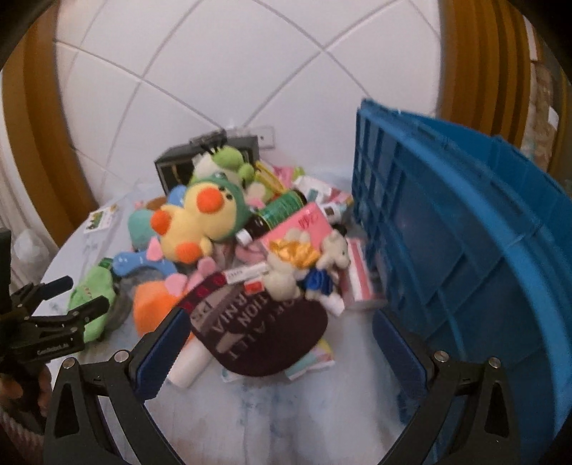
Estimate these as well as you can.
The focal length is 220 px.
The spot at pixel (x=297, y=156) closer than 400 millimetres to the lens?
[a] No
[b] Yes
a
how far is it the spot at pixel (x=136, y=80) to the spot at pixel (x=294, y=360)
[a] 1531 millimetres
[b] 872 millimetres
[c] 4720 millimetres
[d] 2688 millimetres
b
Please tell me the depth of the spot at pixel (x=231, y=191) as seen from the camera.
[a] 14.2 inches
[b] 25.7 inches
a
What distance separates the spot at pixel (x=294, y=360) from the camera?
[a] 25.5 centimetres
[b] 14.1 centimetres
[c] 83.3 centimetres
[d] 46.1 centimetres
a
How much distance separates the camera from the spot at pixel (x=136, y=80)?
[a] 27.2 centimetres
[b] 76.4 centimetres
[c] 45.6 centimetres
c
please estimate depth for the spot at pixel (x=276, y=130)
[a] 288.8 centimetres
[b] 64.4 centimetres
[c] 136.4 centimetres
b
